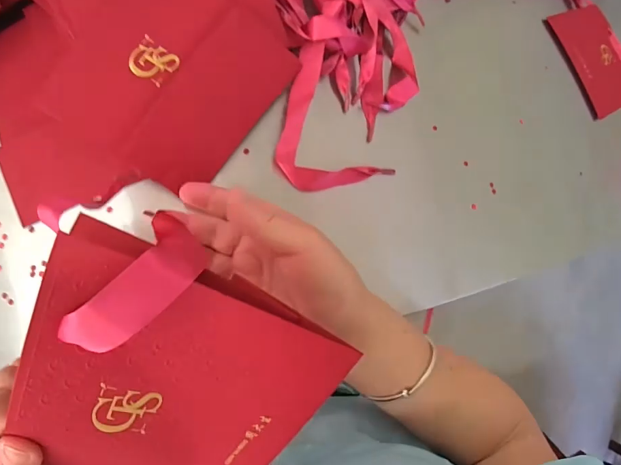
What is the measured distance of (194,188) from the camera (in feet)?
0.92

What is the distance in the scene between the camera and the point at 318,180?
0.33 meters

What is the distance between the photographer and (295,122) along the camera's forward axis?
31.9 cm

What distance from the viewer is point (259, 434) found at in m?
0.19

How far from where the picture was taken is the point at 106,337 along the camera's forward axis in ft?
0.43

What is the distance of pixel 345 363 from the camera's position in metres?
0.19

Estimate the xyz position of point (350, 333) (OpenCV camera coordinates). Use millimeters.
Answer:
(25, 60, 247)

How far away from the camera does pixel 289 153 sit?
1.048 ft

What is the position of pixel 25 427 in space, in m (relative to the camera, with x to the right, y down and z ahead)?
(-0.120, 0.081, 0.132)

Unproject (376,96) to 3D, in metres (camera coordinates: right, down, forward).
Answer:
(0.059, -0.116, 0.340)

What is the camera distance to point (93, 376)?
145 millimetres

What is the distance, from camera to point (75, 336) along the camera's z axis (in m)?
0.13
